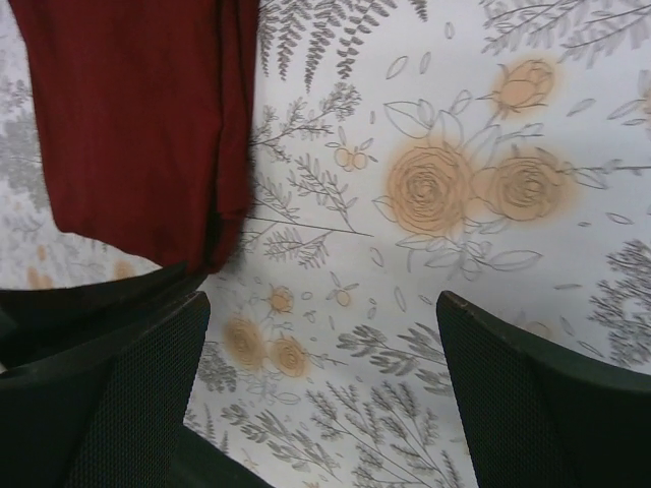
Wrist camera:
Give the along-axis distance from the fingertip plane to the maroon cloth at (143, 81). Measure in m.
0.17 m.
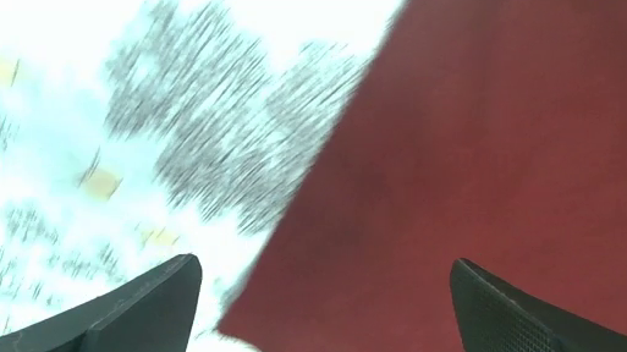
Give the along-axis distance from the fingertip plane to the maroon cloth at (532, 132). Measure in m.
0.05 m.
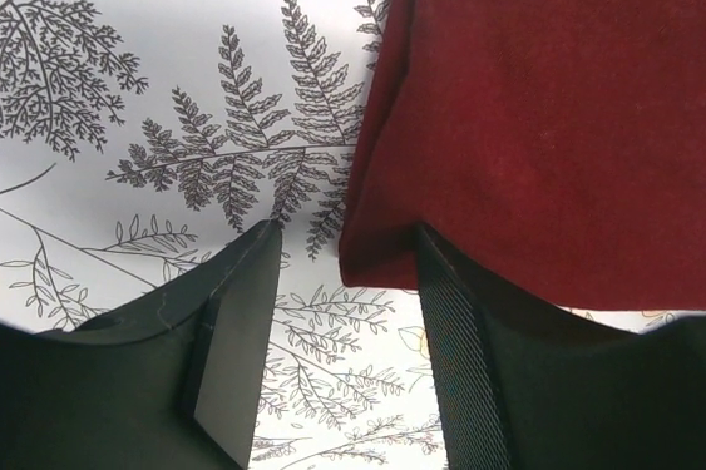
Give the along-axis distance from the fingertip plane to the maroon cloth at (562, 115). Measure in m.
0.02 m.
